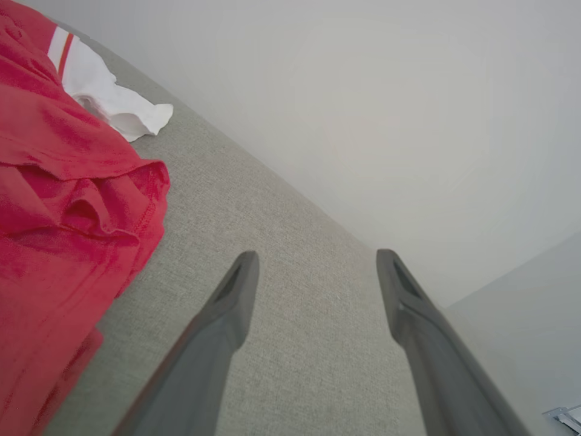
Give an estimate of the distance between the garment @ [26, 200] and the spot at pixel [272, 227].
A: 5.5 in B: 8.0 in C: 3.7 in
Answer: B
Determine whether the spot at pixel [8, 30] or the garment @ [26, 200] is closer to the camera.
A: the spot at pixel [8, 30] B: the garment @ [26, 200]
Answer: B
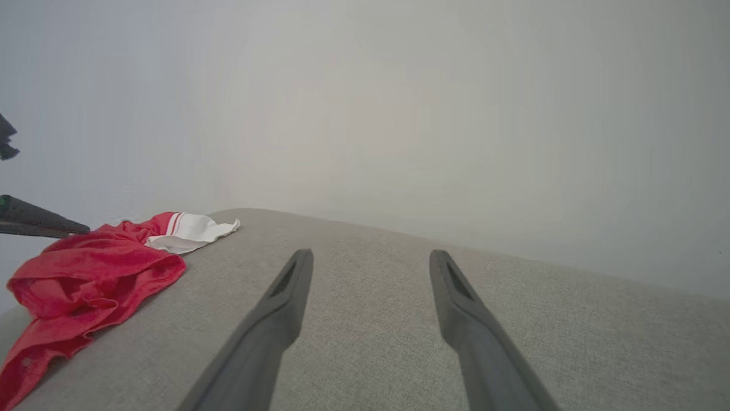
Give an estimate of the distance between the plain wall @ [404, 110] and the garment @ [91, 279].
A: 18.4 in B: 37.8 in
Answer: A
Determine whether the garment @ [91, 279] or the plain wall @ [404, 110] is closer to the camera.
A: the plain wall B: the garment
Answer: B
